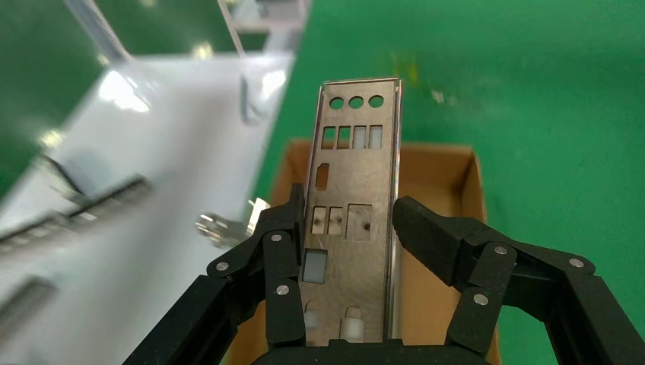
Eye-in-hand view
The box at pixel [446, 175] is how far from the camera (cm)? Roughly 33.3 cm.
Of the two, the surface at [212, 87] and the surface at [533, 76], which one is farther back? The surface at [212, 87] is deeper.
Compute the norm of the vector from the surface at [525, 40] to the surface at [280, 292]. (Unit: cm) It's about 50.0 cm.
